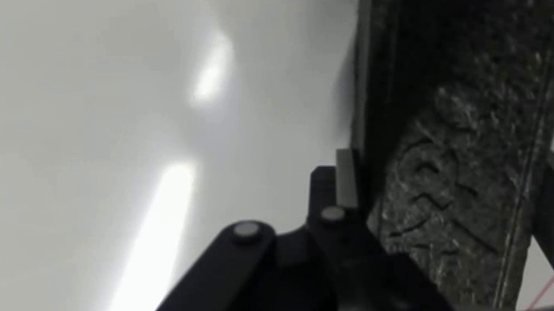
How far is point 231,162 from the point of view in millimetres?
186

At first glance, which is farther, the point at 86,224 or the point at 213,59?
the point at 86,224

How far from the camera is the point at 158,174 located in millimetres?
189

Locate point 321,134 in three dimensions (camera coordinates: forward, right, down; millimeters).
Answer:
(179, 15, -7)

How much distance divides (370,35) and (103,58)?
0.272 feet

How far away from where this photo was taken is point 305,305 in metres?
0.124

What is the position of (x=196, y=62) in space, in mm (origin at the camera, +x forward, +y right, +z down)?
(167, -24, -28)

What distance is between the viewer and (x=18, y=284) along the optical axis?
0.215 m

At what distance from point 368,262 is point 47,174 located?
12.7cm

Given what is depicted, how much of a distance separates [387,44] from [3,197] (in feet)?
0.458

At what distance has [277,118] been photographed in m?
0.176

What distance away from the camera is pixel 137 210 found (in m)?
0.197

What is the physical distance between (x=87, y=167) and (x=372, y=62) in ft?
0.346

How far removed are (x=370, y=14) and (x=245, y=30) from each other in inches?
1.86

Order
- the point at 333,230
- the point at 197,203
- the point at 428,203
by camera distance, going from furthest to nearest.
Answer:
the point at 197,203 → the point at 428,203 → the point at 333,230

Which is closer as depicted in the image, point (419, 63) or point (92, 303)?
point (419, 63)

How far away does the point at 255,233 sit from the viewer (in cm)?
11.8

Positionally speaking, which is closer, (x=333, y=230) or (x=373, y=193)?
(x=333, y=230)

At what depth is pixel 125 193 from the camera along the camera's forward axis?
0.634ft

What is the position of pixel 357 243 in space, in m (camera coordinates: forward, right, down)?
(0.115, 0.017, 0.018)

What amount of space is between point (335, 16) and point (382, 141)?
4.3 centimetres

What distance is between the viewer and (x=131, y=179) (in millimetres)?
190

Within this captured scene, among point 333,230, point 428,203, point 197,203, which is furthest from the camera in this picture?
point 197,203
